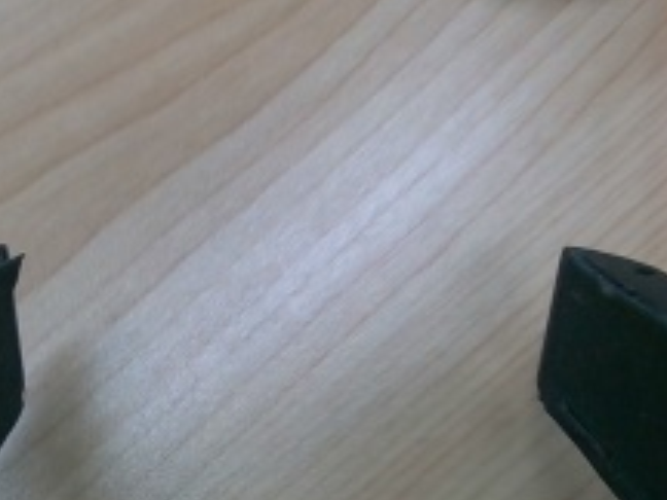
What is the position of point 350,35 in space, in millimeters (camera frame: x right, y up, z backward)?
(3, 45, -145)

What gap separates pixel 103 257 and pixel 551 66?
0.097 m

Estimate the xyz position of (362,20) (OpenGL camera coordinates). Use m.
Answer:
(0.006, 0.048, -0.147)

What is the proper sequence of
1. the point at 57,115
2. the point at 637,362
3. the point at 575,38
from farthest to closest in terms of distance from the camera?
the point at 575,38
the point at 57,115
the point at 637,362

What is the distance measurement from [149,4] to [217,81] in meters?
0.026

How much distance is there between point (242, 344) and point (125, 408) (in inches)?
0.88

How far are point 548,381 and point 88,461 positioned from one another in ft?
0.243

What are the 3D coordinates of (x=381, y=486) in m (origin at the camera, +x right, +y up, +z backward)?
(0.007, -0.037, -0.104)

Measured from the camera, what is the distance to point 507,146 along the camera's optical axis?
13.5 centimetres

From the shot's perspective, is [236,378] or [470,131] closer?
[236,378]

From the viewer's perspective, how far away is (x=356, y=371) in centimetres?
11.2

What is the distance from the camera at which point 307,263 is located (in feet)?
0.394

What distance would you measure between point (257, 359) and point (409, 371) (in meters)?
0.025

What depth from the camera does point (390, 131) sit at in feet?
0.442

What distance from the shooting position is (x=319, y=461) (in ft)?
0.344

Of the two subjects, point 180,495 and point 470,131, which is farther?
point 470,131

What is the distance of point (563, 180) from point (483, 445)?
2.11 inches

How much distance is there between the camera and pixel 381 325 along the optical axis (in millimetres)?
116

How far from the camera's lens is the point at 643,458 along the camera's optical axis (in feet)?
0.269

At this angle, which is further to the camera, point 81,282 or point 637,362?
point 81,282

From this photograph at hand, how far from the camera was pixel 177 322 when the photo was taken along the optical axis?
0.113 metres

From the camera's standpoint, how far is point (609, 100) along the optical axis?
0.143 m

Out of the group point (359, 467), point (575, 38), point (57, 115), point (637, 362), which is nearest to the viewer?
point (637, 362)
